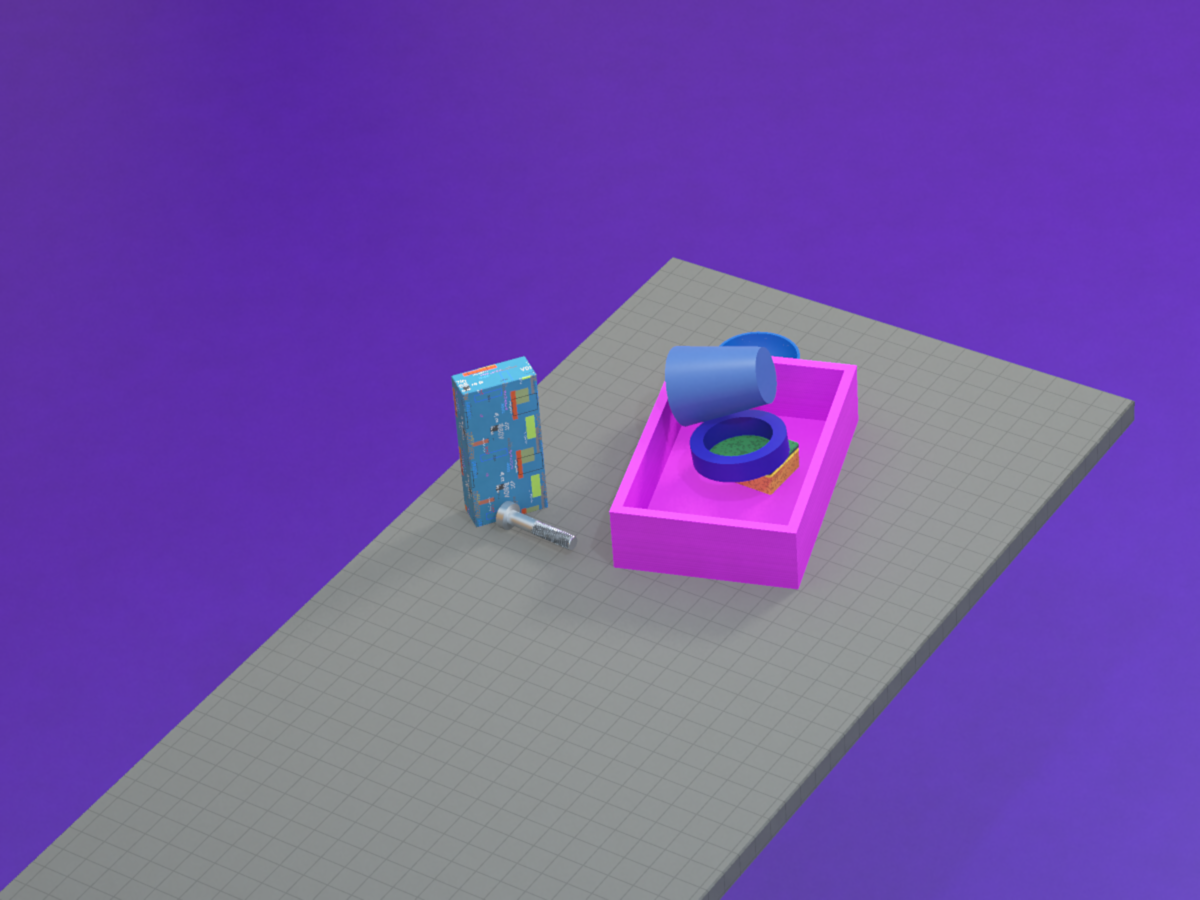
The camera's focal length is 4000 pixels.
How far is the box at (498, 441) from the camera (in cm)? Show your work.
Real span ≈ 8.9 cm
Edges: (459, 445), (541, 437)
Span in pixels = √((541 − 459)² + (445 − 437)²) = 82 px
Distance = focal length × real span / span in pixels = 4000 × 8.9 / 82 = 434.1 cm
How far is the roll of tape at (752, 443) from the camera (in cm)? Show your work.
Real span ≈ 10.4 cm
Edges: (692, 459), (787, 435)
Span in pixels = √((787 − 692)² + (459 − 435)²) = 98 px
Distance = focal length × real span / span in pixels = 4000 × 10.4 / 98 = 424.5 cm
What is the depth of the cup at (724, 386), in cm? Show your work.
Real span ≈ 11.9 cm
Edges: (666, 386), (776, 386)
Span in pixels = 776 − 666 = 110 px
Distance = focal length × real span / span in pixels = 4000 × 11.9 / 110 = 432.7 cm
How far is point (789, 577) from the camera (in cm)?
417.1
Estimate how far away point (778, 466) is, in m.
4.264
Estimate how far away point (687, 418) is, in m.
4.294
